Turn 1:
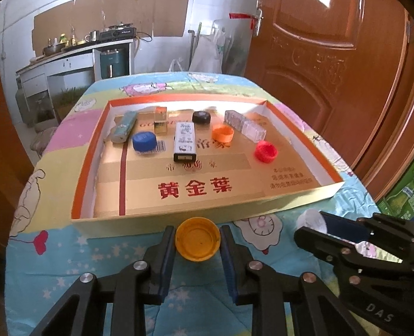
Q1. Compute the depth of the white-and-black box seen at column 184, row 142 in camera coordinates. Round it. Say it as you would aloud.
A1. twenty-one centimetres

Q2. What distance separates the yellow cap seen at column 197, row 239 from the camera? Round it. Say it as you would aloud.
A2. eleven centimetres

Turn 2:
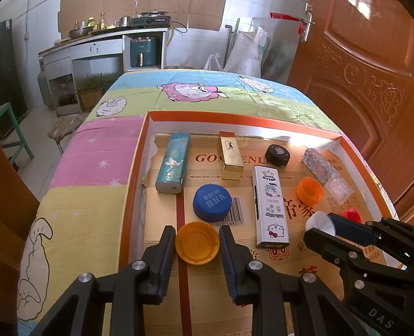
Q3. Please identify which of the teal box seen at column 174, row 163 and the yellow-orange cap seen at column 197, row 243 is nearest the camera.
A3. the yellow-orange cap

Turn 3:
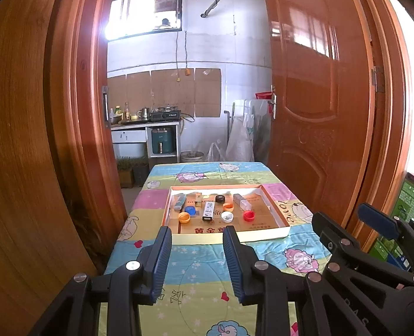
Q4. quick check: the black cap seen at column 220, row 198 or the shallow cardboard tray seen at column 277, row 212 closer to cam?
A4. the shallow cardboard tray

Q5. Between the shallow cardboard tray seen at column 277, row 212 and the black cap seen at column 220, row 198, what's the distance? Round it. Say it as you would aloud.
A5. seventeen centimetres

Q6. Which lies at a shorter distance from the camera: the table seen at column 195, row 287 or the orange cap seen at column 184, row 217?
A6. the table

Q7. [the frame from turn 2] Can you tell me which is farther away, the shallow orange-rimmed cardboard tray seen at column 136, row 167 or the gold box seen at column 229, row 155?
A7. the gold box

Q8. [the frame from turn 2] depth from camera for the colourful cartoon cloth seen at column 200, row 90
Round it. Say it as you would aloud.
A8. thirty-four centimetres

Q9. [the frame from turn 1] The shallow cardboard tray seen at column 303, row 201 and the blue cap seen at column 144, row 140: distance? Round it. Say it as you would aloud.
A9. nineteen centimetres

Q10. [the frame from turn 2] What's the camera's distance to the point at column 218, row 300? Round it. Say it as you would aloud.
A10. ten centimetres

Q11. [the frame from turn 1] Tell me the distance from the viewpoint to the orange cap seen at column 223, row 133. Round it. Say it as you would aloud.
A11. twenty-six centimetres

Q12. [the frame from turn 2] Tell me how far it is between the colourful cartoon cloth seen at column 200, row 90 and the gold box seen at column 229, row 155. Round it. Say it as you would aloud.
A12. twenty-two centimetres

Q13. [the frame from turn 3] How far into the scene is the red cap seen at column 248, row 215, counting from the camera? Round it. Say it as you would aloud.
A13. forty-six centimetres

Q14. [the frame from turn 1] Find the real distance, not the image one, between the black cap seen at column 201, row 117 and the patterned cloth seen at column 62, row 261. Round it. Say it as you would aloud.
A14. twenty-six centimetres

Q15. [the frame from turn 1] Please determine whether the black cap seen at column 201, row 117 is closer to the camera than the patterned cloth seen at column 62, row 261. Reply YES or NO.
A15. NO

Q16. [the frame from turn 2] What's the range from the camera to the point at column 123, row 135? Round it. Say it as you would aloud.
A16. twenty-one centimetres

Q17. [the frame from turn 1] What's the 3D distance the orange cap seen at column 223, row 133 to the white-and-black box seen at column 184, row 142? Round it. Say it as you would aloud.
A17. seven centimetres

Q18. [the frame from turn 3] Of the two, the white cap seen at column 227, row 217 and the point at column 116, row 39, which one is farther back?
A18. the point at column 116, row 39

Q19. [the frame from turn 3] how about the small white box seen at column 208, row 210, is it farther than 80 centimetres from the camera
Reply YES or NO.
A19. NO

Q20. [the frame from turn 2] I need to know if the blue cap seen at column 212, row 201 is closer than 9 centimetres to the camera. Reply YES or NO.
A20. NO

